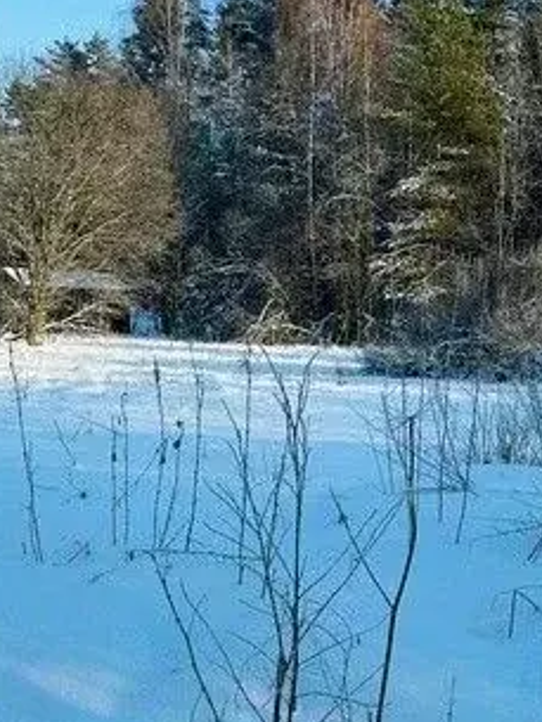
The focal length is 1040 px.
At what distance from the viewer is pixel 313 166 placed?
86.4ft

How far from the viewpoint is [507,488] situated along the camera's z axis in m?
4.72

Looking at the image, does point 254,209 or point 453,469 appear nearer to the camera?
point 453,469

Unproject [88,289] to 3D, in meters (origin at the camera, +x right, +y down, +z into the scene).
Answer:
(-3.83, -1.48, 22.52)

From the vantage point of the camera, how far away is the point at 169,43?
32.9 m

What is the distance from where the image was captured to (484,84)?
79.2 ft

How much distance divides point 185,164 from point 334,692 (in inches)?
1033

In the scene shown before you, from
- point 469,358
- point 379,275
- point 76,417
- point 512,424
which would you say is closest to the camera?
point 512,424

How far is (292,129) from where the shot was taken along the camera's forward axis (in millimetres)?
26910

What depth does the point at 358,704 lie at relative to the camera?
8.00ft

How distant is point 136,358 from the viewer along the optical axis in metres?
16.0

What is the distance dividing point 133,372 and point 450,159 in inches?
515

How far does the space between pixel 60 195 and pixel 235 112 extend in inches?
401

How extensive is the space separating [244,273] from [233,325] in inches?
87.4

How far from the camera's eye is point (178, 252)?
26885 mm

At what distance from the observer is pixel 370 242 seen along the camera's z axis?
980 inches

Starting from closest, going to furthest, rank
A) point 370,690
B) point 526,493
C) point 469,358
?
point 370,690
point 526,493
point 469,358

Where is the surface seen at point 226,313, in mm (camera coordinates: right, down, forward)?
(-1069, -1133, 25494)

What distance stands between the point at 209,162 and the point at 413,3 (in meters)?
6.99

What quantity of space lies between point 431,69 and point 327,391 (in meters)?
14.8

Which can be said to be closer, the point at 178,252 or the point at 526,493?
the point at 526,493

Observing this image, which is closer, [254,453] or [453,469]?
[453,469]

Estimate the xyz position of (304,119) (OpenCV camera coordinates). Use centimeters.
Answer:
(87, -615, 2691)
